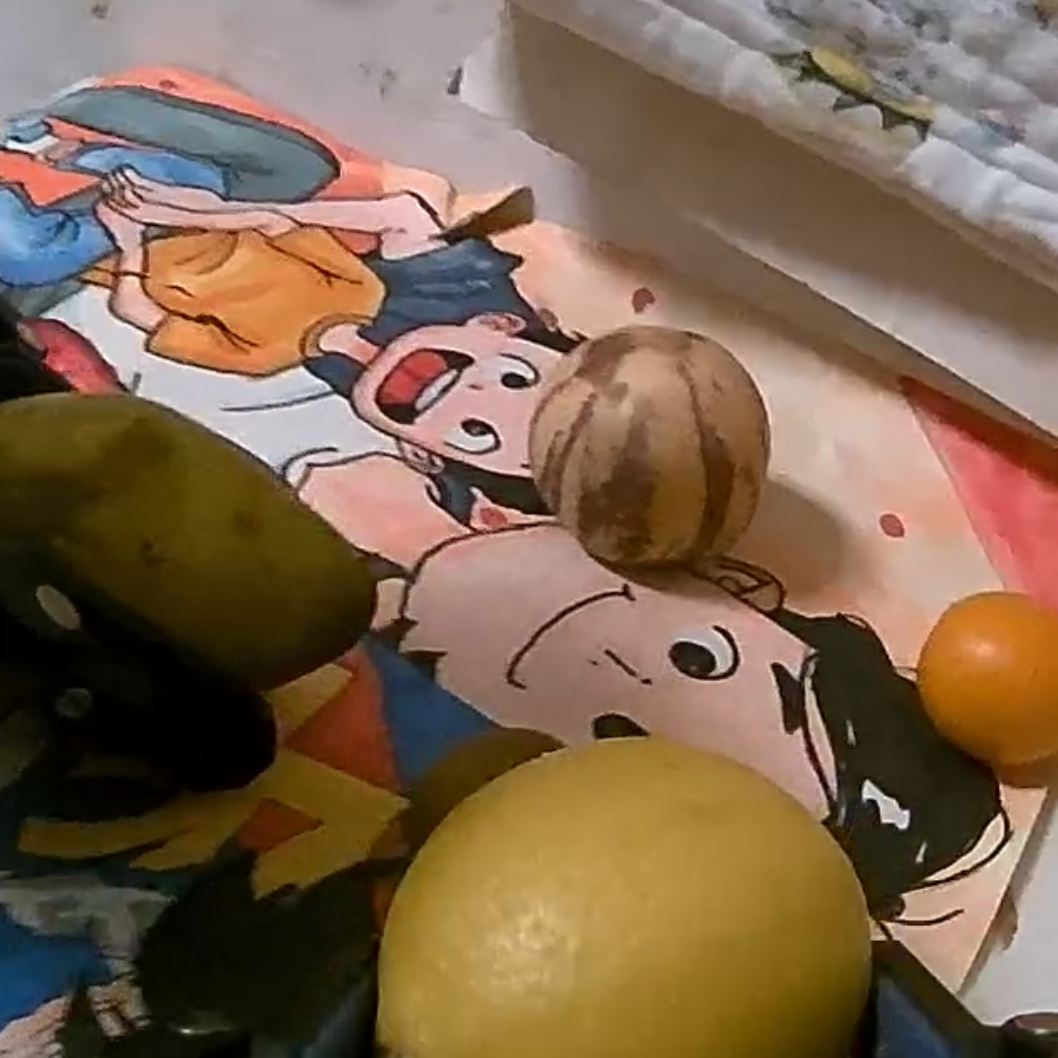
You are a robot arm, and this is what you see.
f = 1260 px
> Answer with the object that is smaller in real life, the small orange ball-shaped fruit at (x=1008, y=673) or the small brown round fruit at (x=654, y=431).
The small orange ball-shaped fruit
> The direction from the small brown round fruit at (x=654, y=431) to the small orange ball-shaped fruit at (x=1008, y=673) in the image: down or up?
Down
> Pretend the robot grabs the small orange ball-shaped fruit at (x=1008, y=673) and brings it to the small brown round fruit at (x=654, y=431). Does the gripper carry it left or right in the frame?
Left
